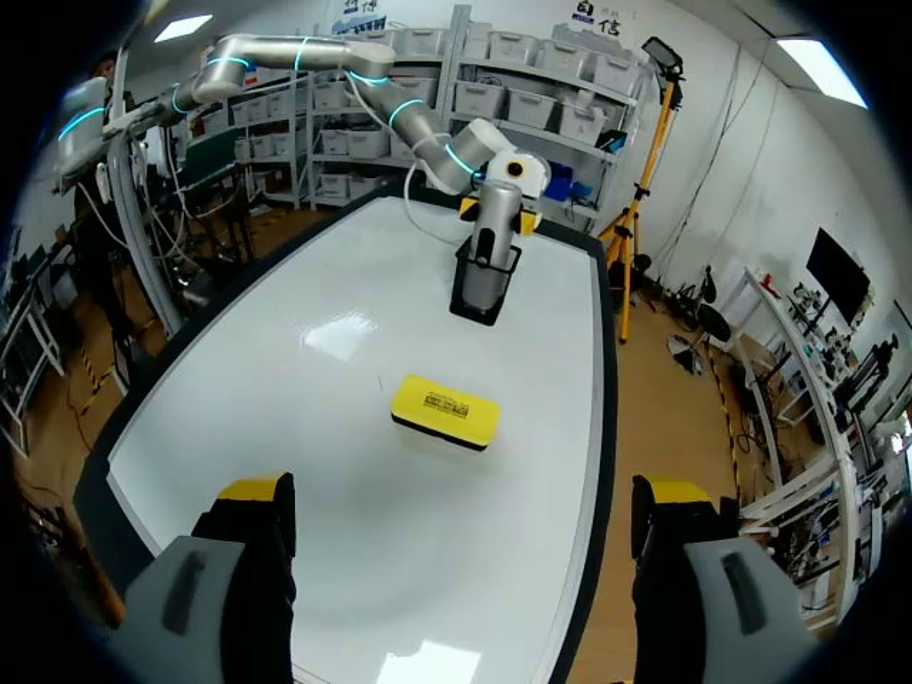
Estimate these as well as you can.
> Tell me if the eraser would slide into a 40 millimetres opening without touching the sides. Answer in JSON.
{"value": false}
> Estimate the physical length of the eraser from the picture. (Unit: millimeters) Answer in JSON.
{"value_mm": 109}
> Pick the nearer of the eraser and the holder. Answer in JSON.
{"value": "eraser"}
